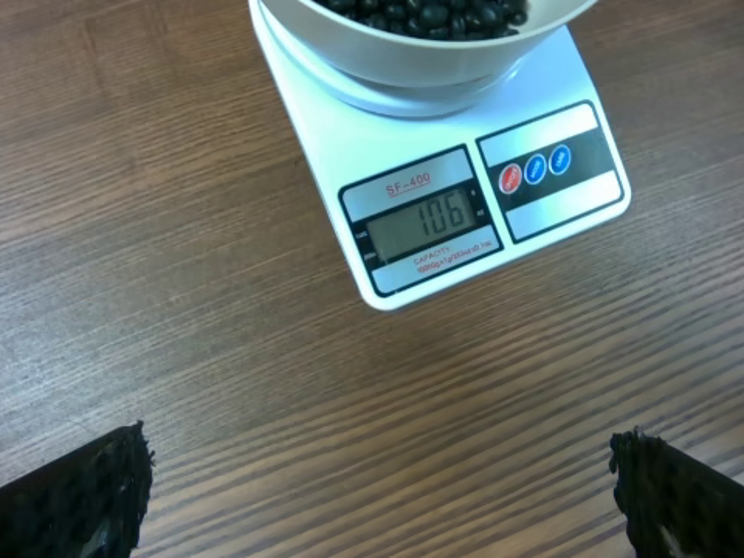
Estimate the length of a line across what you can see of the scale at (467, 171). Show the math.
True size ≈ 15.1 cm
Edges: (308, 160), (579, 53)
Size in the image = √((579 − 308)² + (160 − 53)²) = 291 px
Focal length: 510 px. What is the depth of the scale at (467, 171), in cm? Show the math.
Depth = focal length × true size / size in the image = 510 × 15.1 / 291 = 26.5 cm
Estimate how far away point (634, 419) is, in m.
0.265
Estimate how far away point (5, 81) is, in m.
0.241
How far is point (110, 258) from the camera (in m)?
0.238
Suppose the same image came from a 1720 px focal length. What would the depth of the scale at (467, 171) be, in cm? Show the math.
Depth = focal length × true size / size in the image = 1720 × 15.1 / 291 = 89.3 cm
